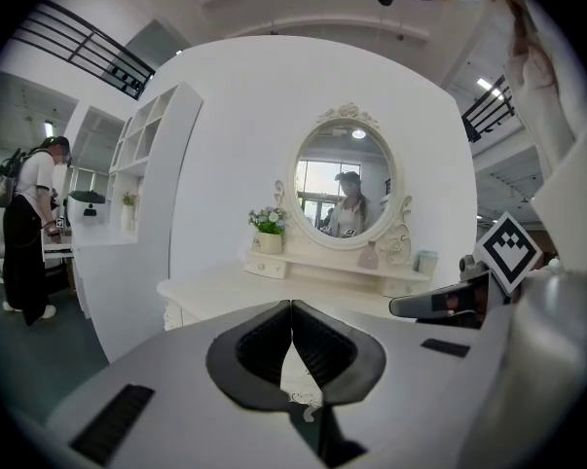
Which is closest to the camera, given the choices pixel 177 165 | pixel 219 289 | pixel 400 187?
pixel 219 289

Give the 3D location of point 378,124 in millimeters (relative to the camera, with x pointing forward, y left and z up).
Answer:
(543, -410, 529)

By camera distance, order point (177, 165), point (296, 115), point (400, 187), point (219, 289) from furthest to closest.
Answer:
point (177, 165)
point (296, 115)
point (400, 187)
point (219, 289)

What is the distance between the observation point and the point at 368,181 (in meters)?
0.60

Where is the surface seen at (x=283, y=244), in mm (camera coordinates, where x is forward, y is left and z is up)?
(647, 43, -46)

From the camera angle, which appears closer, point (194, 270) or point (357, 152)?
point (357, 152)

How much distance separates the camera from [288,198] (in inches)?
24.80

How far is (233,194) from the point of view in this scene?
73.4cm

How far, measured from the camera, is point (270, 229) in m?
0.54

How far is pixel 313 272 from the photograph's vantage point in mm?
615

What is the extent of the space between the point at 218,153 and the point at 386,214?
0.96 meters

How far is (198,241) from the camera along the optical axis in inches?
31.40

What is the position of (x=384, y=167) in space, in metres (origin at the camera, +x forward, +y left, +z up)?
(0.578, -0.420, 0.306)

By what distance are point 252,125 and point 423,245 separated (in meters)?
1.08

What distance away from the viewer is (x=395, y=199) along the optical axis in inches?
21.53

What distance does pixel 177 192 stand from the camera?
2.735 ft

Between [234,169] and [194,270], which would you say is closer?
[234,169]

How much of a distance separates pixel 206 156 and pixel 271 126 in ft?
1.47

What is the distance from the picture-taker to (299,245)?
2.101 feet

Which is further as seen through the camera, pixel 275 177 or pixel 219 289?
pixel 275 177

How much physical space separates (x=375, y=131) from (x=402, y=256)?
0.58 m

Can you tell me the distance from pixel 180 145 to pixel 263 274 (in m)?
1.05

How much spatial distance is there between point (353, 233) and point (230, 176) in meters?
0.70
